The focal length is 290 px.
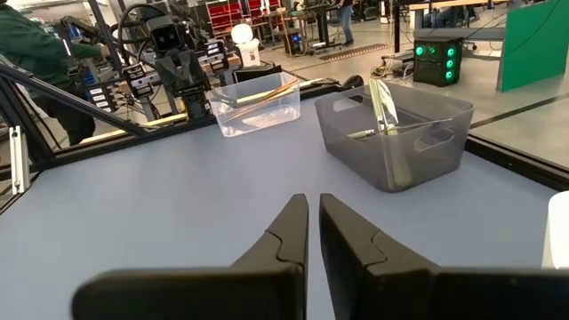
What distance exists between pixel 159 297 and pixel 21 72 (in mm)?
794

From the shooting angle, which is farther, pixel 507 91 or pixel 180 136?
pixel 507 91

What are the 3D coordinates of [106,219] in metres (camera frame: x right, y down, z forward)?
(-0.265, 0.086, 0.424)

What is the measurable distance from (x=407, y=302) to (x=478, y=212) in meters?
0.316

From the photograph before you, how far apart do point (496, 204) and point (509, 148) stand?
10.9cm

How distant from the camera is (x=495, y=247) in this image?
260 mm

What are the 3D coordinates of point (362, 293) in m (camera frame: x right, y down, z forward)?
(0.018, 0.030, 0.065)

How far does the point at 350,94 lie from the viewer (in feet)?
1.592

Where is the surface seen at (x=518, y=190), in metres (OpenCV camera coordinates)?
(0.261, 0.033, 0.318)

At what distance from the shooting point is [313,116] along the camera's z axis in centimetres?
63.7

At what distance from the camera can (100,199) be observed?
0.484 metres

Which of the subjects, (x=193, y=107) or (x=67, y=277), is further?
(x=193, y=107)

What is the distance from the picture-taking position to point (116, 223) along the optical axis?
0.409 m

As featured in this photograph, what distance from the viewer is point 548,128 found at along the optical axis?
1993mm

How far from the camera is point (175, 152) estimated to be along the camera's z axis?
0.606m

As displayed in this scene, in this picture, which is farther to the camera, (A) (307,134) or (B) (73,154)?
(B) (73,154)

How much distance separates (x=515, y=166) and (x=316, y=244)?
26.5 centimetres

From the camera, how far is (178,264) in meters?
0.317

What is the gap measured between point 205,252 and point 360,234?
0.289m

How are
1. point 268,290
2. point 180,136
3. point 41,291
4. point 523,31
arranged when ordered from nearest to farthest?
point 268,290, point 41,291, point 180,136, point 523,31

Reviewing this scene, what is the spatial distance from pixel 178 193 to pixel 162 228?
0.084 meters

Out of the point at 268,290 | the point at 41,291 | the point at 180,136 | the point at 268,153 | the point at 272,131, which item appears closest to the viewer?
the point at 268,290

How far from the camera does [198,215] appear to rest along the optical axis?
390 mm
